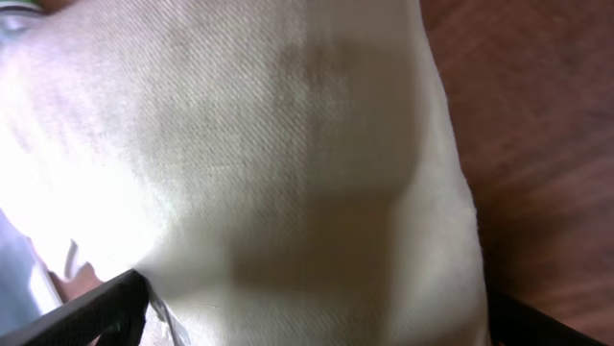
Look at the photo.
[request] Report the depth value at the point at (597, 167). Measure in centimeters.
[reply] 7.3
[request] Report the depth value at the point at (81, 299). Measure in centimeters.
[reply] 7.1
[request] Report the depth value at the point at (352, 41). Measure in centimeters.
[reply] 7.6
